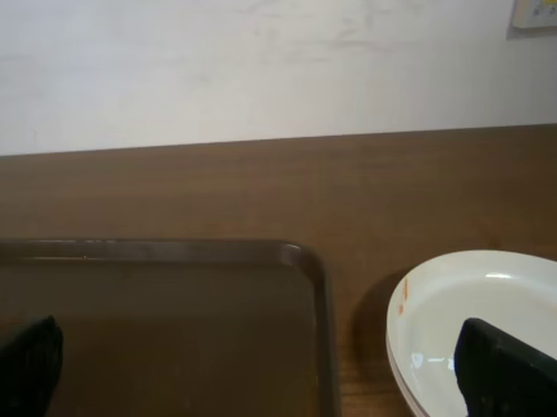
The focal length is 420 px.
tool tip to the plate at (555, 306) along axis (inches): 6.8
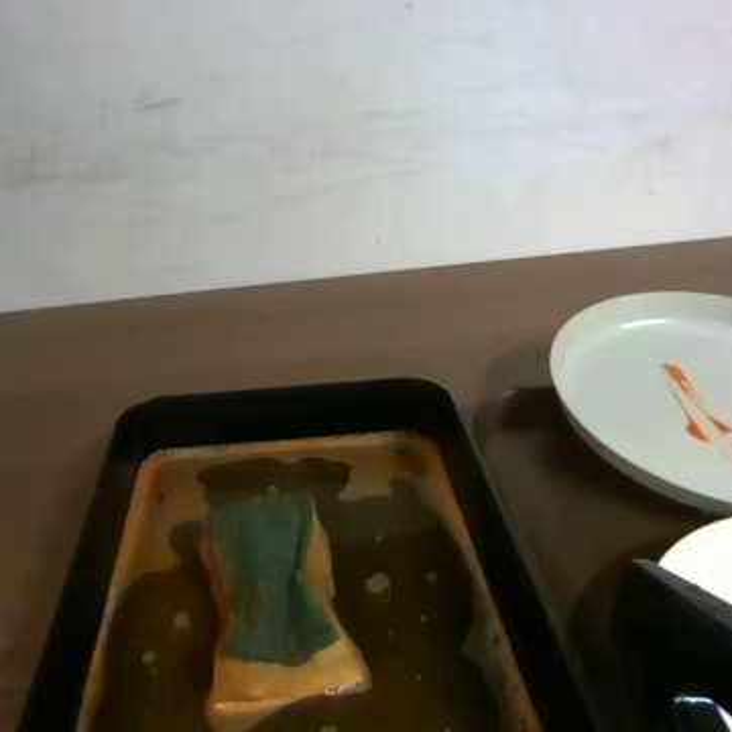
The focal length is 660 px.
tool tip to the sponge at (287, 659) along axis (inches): 4.2
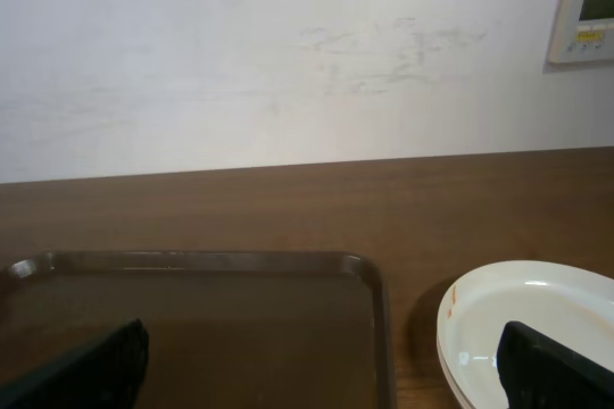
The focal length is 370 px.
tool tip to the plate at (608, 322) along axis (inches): 6.2
